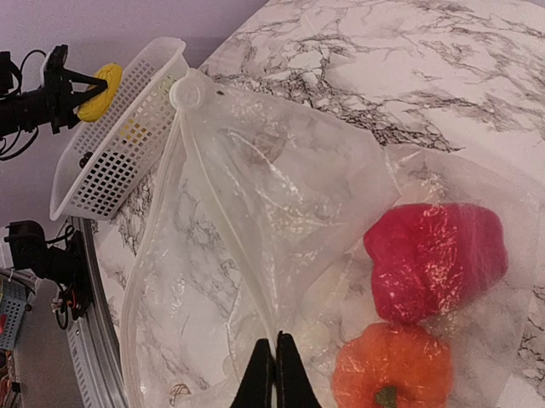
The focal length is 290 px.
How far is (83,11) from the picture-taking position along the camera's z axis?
0.425 m

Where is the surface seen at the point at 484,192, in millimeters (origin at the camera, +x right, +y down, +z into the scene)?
(172, -7, 187)

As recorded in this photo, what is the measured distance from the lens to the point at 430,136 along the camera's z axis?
0.232 metres

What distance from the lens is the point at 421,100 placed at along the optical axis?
0.251 metres

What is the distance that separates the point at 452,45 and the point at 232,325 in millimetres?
381

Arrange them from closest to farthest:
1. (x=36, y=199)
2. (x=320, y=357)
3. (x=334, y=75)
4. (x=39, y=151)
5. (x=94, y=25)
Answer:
(x=320, y=357)
(x=334, y=75)
(x=94, y=25)
(x=39, y=151)
(x=36, y=199)

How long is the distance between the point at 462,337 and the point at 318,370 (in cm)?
11.1

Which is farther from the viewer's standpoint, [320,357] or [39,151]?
[39,151]

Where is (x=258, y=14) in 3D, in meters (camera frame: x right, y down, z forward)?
(-0.015, -0.392, 0.530)

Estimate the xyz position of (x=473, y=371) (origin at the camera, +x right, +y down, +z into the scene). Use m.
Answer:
(0.141, 0.115, 0.140)

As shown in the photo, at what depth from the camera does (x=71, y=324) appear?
0.418m

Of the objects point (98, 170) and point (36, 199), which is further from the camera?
point (36, 199)

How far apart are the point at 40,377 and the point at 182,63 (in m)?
0.689

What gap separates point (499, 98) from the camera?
8.02 inches

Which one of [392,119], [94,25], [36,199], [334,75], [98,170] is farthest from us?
[36,199]

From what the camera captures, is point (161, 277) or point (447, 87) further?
point (161, 277)

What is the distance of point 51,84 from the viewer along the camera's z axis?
0.318 meters

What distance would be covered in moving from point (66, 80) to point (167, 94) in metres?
0.161

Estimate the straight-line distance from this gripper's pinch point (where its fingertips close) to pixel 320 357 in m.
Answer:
0.135

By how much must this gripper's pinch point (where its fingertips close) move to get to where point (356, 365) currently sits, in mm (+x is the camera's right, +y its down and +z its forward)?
(54, 47, 59)

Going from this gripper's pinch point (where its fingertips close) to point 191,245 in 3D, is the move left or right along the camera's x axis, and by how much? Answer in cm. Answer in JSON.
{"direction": "left", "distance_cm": 8.8}

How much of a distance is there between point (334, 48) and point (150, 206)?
0.349 meters

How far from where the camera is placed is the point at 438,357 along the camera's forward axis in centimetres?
13.1

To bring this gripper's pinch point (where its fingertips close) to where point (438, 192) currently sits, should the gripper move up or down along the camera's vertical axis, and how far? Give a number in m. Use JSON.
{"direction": "up", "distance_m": 0.059}

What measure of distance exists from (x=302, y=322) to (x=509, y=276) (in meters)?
0.164

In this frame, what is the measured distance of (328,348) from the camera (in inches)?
8.01

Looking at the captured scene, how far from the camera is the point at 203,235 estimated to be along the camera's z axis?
1.077ft
